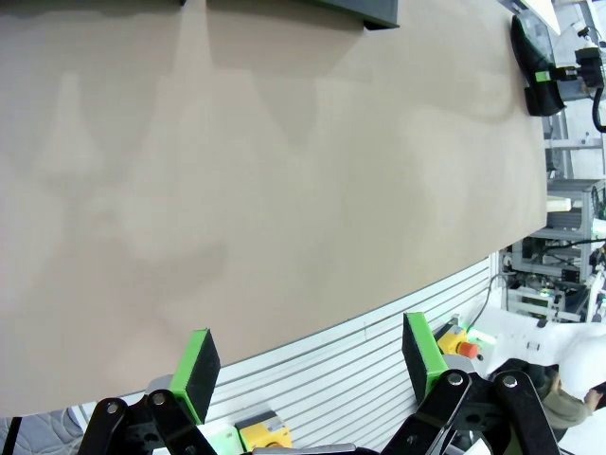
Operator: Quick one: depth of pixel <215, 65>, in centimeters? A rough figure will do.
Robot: That's 31 centimeters.
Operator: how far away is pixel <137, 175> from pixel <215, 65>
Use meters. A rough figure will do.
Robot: They're about 0.13 meters apart.
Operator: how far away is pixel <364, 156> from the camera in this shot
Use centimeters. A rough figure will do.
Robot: Maybe 42 centimeters.
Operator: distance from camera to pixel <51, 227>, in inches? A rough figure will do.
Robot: It's about 10 inches away.
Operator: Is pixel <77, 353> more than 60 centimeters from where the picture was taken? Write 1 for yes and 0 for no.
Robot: 0
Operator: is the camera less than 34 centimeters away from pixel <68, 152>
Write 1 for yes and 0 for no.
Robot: 1
